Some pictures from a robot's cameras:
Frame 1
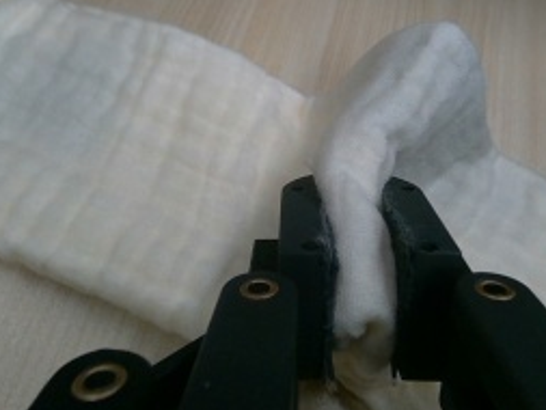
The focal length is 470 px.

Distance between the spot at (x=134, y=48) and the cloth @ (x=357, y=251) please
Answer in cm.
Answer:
Looks like 9 centimeters.
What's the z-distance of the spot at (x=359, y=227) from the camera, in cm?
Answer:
It's roughly 9 centimeters from the lens.
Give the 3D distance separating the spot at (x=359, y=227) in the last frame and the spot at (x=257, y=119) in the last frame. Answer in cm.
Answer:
About 5 centimeters apart.
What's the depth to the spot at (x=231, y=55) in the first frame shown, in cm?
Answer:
The camera is 14 centimeters from the spot at (x=231, y=55) in the first frame shown.
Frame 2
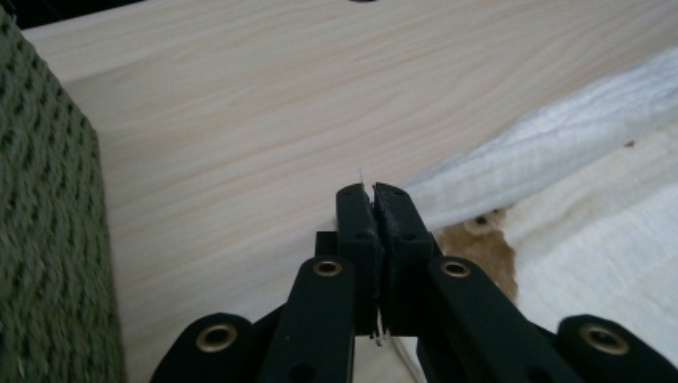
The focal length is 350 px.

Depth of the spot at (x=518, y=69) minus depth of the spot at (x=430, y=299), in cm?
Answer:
By about 18 centimeters.
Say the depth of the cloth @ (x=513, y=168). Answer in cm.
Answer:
The cloth @ (x=513, y=168) sits about 20 centimeters away.
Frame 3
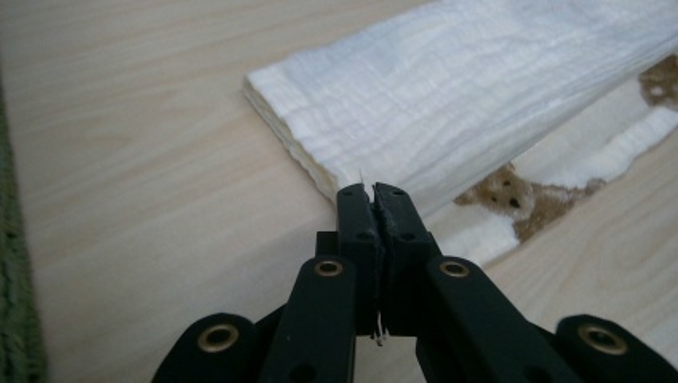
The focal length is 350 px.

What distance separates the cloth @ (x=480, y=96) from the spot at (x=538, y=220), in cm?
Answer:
Around 7 centimeters.
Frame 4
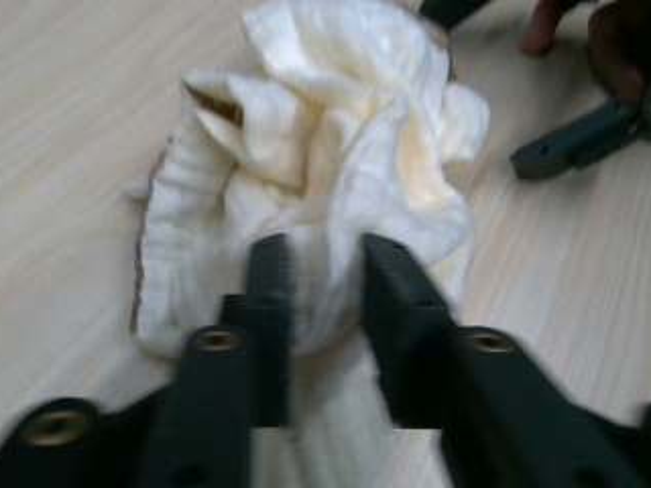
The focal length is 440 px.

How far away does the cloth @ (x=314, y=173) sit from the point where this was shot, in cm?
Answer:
The camera is 12 centimeters from the cloth @ (x=314, y=173).
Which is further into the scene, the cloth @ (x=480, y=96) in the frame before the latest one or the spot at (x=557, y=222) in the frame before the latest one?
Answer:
The cloth @ (x=480, y=96) in the frame before the latest one is the farther one.
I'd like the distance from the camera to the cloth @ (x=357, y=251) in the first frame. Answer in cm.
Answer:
It's 9 centimeters away.
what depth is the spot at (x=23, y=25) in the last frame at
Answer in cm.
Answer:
Roughly 18 centimeters.
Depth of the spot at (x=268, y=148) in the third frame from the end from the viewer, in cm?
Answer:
Maybe 22 centimeters.
